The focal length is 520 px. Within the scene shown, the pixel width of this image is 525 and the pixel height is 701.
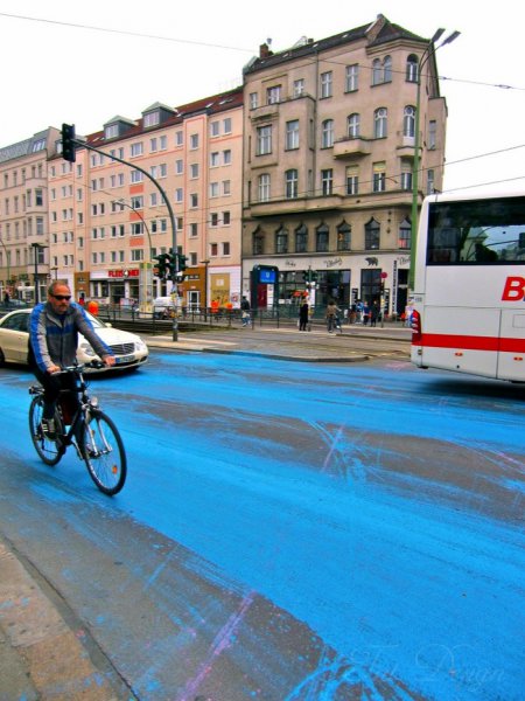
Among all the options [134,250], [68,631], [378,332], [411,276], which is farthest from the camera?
[134,250]

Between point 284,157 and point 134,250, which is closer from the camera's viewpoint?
point 284,157

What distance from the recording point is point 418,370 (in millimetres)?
13016

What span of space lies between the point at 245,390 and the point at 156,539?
616 cm

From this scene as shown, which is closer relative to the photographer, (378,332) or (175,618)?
(175,618)

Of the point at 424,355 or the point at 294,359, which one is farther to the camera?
the point at 294,359

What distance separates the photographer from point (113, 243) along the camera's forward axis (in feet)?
199

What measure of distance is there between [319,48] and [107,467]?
1839 inches

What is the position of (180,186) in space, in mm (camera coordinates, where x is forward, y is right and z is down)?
(53969, -8583, -17106)

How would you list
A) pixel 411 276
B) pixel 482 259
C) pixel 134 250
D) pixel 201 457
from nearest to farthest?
pixel 201 457 < pixel 482 259 < pixel 411 276 < pixel 134 250

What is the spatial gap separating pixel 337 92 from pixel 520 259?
39219 mm

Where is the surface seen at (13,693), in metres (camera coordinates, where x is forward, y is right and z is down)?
(2.25, -1.08, 1.49)

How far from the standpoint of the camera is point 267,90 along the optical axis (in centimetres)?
4681

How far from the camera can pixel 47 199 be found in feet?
224

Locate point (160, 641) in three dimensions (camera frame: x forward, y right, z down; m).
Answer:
(2.64, -0.52, 1.49)

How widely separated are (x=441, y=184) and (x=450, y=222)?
42.6 metres

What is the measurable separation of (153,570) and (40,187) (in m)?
74.6

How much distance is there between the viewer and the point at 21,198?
71.7 meters

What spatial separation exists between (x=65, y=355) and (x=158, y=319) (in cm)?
2742

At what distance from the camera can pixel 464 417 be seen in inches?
304

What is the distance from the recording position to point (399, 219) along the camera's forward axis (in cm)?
3916

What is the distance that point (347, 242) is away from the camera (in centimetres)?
4222

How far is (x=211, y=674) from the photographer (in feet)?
7.89
